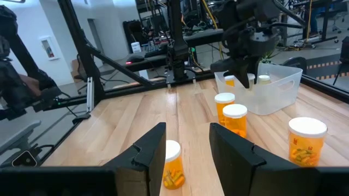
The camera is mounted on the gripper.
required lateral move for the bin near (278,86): Right
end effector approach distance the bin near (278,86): 0.283 m
